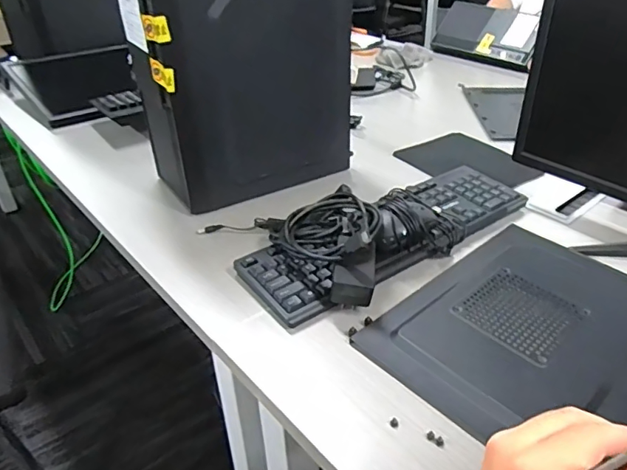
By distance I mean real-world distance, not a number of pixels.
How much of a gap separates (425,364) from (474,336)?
0.07 meters

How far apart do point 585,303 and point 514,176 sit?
354 mm

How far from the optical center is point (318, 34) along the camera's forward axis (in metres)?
0.75

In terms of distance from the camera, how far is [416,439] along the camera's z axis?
455 millimetres

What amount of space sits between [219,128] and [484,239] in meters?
0.42

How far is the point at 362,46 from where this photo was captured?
1545 mm

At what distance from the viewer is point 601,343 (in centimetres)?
52.5

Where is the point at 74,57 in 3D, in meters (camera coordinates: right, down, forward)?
(-0.605, -0.451, 1.332)

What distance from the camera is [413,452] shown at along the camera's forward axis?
0.45m

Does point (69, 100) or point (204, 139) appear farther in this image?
point (69, 100)

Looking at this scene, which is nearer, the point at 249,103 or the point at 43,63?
the point at 249,103

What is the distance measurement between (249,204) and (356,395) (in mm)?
424

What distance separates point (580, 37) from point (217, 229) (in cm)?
56.9

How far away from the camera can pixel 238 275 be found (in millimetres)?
661

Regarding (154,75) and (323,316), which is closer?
(323,316)

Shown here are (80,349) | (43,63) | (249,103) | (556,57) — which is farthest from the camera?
(80,349)

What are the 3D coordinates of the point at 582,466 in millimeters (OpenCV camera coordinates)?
(134, 116, 244)

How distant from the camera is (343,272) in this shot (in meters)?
0.58

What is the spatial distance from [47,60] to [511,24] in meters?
1.23

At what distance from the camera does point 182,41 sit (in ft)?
2.17

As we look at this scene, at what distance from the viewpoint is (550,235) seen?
2.340 ft

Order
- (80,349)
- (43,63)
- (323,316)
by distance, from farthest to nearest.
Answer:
(80,349), (43,63), (323,316)

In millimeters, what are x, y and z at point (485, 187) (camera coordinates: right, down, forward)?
(273, -75, 785)
